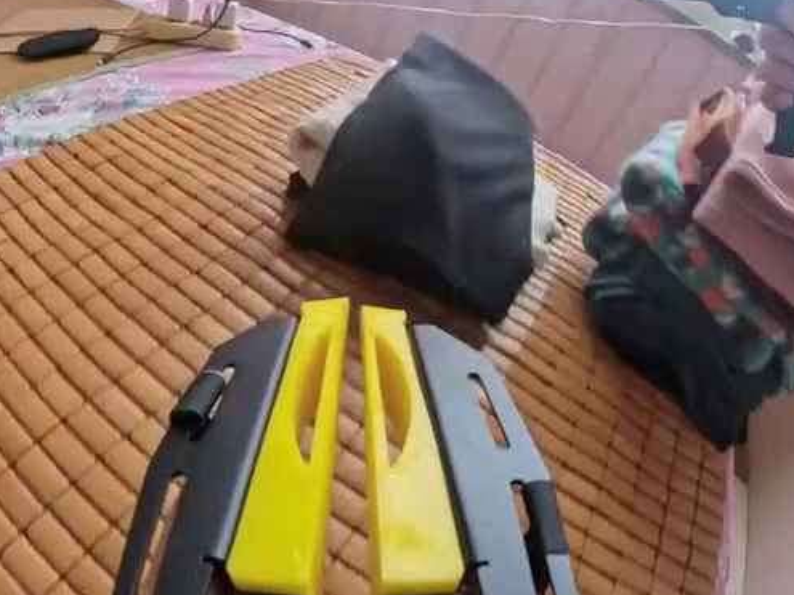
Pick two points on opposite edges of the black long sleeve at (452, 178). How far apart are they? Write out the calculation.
Actual span: about 24.6 cm
Edge pixels: (315, 120), (533, 212)
Span in pixels = sqrt((533 - 315)^2 + (212 - 120)^2) = 237 px
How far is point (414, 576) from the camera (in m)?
0.061
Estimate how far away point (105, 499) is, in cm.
26.4
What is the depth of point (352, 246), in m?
0.449
